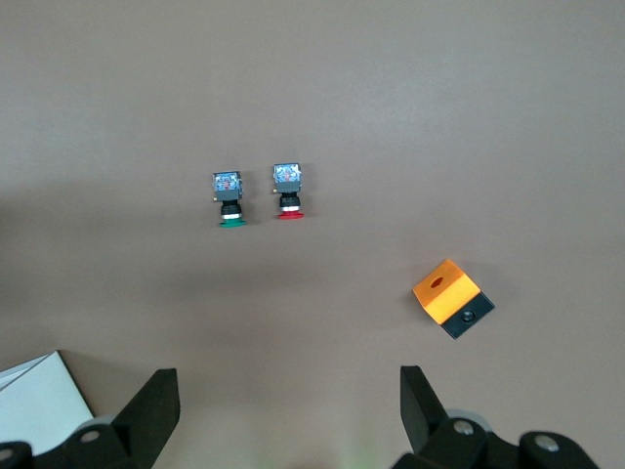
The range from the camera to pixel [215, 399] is 25.3 in.
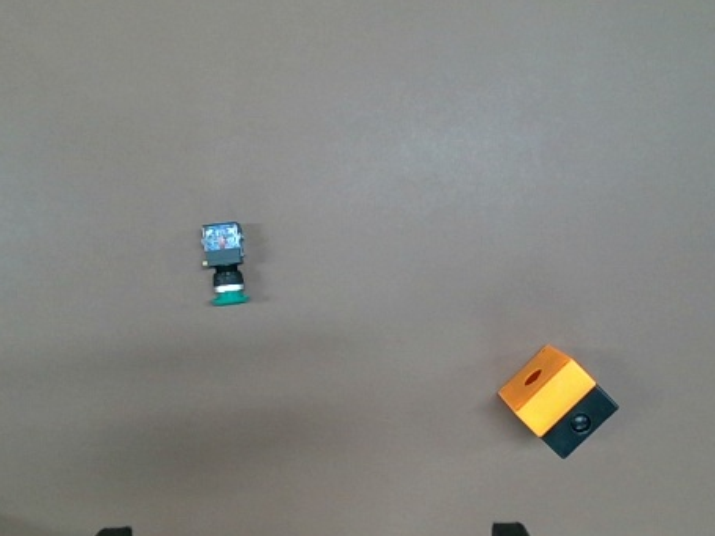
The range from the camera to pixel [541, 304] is 24.4 in.
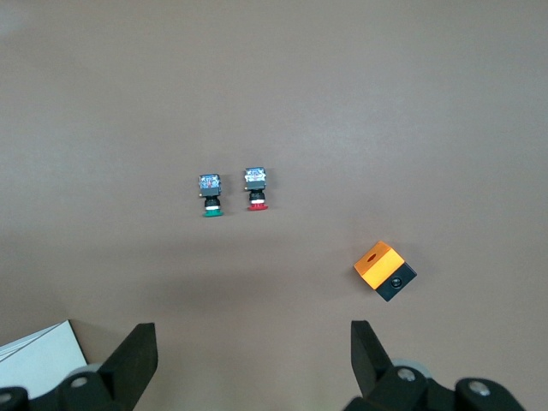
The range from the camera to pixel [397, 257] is 22.2 in.
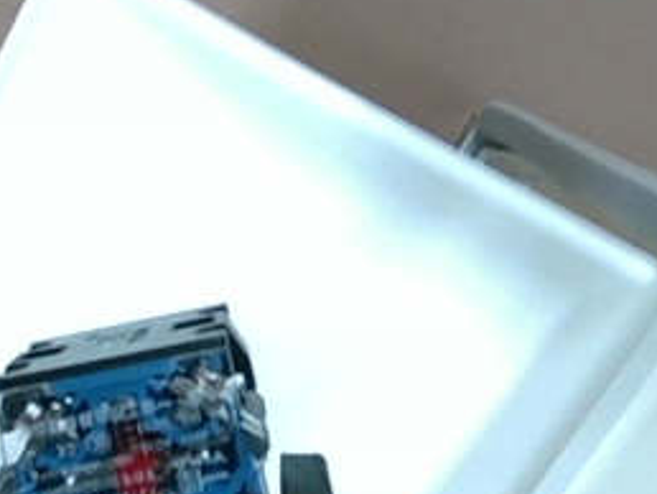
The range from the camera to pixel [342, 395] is 11.5 in.
